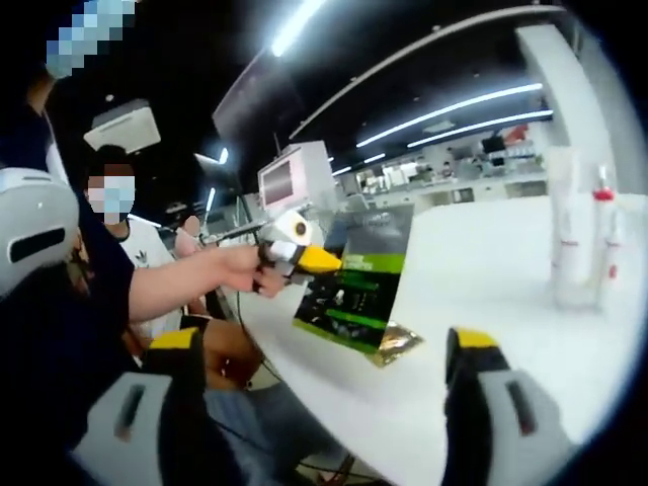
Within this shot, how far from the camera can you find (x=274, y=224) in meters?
0.319

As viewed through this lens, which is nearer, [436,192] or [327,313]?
[327,313]

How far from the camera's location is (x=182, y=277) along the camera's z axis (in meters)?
0.293

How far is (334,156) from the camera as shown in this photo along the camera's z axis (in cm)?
532.5

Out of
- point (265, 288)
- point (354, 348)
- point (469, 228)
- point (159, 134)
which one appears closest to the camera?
point (354, 348)

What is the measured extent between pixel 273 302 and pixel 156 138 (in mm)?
2966

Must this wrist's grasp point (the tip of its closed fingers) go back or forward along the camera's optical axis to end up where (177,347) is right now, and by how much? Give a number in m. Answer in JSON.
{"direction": "back", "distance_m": 0.052}

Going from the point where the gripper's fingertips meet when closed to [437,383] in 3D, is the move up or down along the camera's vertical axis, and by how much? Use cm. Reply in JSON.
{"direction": "down", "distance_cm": 7.3}

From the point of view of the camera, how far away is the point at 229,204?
4.859 meters

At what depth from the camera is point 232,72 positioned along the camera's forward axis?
165.2 cm

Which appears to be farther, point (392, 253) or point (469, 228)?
point (469, 228)

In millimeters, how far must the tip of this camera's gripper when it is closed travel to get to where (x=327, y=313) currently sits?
81

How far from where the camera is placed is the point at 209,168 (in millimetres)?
1348

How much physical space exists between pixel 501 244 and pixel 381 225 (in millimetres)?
356

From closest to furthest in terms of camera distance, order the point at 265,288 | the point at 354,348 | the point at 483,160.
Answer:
the point at 354,348 → the point at 265,288 → the point at 483,160

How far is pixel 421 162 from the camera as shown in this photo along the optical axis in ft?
13.769

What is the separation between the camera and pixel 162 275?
11.02 inches

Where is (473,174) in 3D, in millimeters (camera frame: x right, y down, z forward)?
(3075, -1346, 3407)

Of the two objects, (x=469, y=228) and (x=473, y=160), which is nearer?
(x=469, y=228)

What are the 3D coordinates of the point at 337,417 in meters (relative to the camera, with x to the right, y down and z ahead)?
(0.012, 0.153, 0.135)

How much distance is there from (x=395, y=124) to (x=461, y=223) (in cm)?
450.2

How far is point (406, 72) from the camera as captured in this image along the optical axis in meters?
2.301

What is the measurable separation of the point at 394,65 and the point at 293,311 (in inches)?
132.23

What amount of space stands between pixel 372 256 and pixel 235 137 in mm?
1013

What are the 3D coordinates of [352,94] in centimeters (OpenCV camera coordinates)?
(50.2, -248.0, 297.6)

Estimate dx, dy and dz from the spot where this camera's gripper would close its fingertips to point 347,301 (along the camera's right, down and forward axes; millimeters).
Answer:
(12, 4, 71)

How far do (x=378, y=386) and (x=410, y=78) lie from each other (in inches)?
150.69
